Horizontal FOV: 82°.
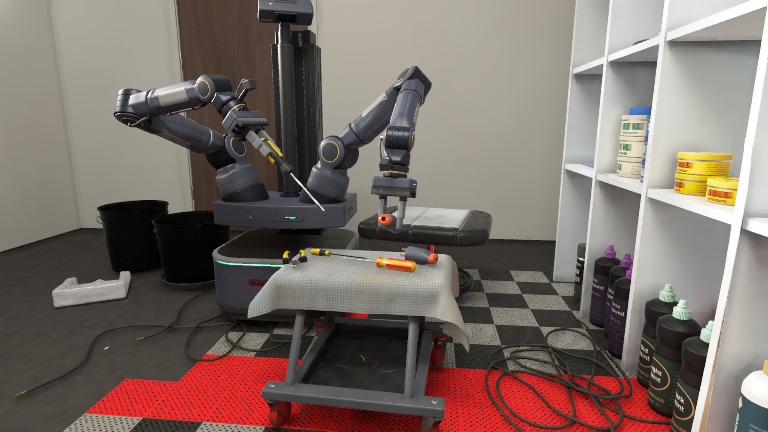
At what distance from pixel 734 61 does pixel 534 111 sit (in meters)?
1.47

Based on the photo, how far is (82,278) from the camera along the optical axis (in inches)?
80.14

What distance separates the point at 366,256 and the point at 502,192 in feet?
5.45

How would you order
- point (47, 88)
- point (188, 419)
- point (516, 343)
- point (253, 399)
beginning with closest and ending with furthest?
point (188, 419) < point (253, 399) < point (516, 343) < point (47, 88)

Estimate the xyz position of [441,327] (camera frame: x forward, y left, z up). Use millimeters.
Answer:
(1276, -165, -320)

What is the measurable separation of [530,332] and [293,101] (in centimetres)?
114.2

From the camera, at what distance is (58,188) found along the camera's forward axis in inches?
109.78

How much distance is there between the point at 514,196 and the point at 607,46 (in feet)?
4.21

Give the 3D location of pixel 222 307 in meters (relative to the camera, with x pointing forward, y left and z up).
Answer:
(1.507, 0.547, -0.310)

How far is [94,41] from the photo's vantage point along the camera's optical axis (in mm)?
2713

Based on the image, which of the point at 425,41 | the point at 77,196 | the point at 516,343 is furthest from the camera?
the point at 77,196

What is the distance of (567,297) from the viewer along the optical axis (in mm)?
1791

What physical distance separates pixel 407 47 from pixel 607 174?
57.87 inches

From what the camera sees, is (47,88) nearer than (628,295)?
No

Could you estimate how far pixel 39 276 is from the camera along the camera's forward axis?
81.16 inches

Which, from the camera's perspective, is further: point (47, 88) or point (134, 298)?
point (47, 88)

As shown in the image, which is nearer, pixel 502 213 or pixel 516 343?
pixel 516 343

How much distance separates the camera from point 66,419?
1.07 meters

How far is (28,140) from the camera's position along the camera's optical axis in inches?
101.31

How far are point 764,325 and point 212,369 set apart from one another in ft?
4.25

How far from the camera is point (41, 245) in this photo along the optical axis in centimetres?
258.4

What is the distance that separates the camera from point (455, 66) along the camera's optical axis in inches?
99.42

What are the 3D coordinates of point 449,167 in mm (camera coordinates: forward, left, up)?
(2643, -389, 288)
